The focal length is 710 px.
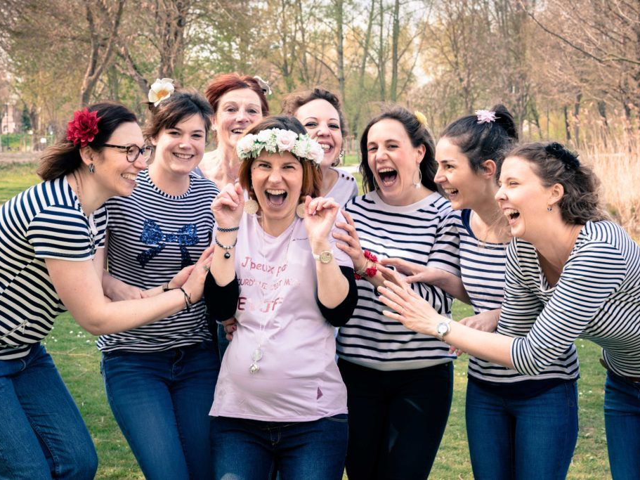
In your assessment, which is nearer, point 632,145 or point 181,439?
point 181,439

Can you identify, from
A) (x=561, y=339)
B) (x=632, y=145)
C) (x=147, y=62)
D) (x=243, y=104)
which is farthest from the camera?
(x=147, y=62)

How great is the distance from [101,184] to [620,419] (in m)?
2.64

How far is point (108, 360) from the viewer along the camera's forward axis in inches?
142

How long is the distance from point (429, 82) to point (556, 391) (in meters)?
30.4

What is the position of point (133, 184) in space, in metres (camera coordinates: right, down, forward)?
(-0.87, -0.26, 3.32)

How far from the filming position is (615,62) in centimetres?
1953

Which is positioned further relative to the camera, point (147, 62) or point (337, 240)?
point (147, 62)

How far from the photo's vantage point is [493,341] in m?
3.08

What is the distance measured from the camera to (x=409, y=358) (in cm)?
346

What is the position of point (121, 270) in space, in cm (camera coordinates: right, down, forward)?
(-103, 16, 364)

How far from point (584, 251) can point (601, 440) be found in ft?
11.4

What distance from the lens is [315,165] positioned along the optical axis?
3426 mm

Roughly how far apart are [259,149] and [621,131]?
15460mm

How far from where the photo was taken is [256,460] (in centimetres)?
315

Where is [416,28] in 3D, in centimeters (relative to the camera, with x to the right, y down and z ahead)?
(452, -987, 3289)

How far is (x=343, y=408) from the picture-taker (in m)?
3.28

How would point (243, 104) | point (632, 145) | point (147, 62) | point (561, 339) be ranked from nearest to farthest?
point (561, 339) → point (243, 104) → point (632, 145) → point (147, 62)

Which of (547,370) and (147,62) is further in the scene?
(147,62)

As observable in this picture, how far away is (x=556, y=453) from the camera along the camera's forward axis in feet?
10.4

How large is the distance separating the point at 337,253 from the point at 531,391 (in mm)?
1095

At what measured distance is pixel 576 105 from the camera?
32.4 meters

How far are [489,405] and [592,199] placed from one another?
108 cm
